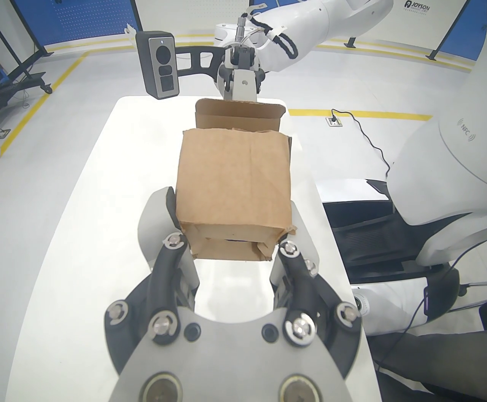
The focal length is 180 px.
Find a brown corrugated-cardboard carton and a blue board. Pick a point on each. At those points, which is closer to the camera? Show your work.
Brown corrugated-cardboard carton: at (234, 177), depth ~ 11.1 cm
Blue board: at (110, 18), depth ~ 212.0 cm
Depths: 11.1 < 212.0
Answer: brown corrugated-cardboard carton
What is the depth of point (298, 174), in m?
0.481
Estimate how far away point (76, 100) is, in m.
1.693
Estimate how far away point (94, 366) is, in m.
0.252
